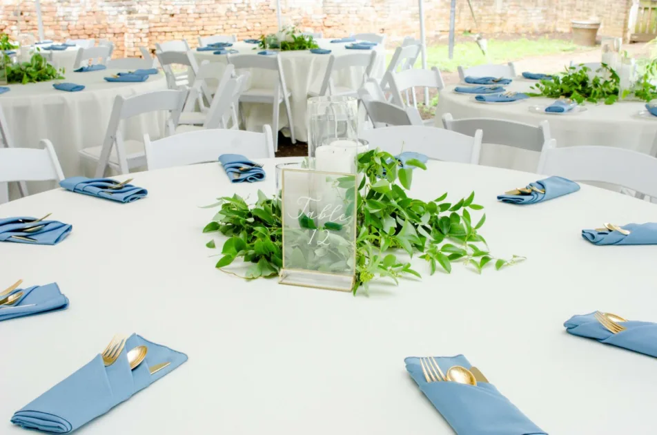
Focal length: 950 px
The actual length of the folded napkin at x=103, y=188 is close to 0.24 m.
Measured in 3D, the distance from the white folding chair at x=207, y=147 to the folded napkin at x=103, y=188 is 0.60 m.
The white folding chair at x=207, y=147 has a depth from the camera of 3.15 m.
